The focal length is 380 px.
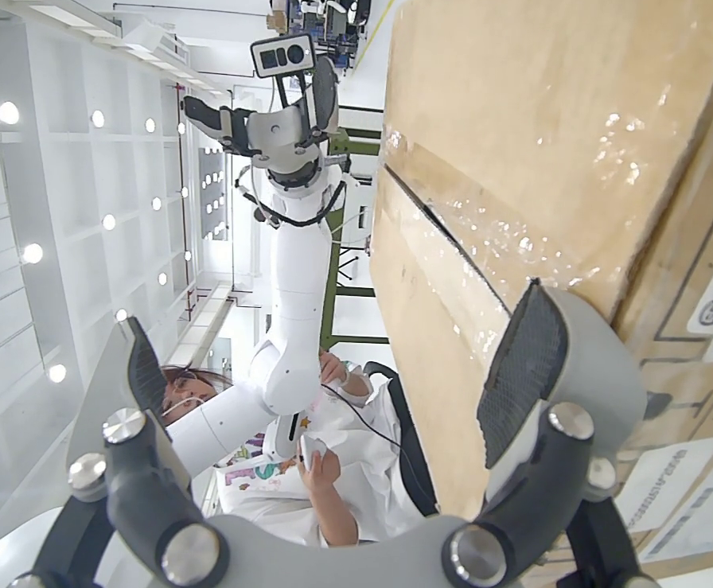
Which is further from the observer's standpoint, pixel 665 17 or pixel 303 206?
pixel 303 206

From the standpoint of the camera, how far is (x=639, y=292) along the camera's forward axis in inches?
2.94

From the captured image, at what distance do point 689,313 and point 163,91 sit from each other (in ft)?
27.685

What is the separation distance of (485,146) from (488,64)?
30 millimetres

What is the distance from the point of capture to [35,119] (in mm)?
4391

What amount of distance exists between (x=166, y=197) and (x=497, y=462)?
7.913 m

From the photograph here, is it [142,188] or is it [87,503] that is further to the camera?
[142,188]

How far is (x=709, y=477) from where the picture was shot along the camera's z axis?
0.393 feet

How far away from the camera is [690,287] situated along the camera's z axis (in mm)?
77

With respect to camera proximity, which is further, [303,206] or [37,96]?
[37,96]

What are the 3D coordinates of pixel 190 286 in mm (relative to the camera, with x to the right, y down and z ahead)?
(-3229, -145, 7274)

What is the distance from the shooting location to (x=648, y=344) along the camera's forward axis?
3.38 inches

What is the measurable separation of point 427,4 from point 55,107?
20.899 ft

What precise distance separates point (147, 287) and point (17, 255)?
7.604 feet

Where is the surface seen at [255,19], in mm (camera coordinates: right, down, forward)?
(-1510, -4065, 5441)

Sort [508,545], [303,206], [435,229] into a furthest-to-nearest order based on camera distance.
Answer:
[303,206] → [435,229] → [508,545]

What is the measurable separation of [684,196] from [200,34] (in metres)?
7.152

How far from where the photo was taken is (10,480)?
4132 millimetres

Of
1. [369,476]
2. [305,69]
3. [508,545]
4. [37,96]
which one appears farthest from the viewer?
[37,96]

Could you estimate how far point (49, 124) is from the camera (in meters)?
4.627

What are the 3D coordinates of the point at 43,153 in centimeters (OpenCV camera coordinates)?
(-393.7, -176.7, 454.2)

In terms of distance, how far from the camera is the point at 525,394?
82 mm

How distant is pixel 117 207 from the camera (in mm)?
5810
